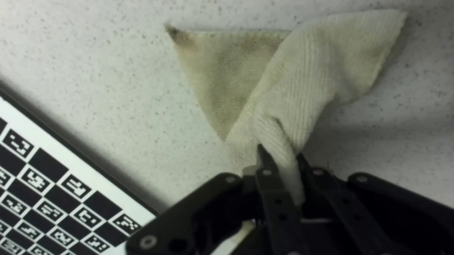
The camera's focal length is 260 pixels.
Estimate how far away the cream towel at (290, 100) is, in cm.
15.2
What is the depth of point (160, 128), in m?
0.214
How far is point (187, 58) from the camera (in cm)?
17.5
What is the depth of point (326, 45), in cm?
15.0
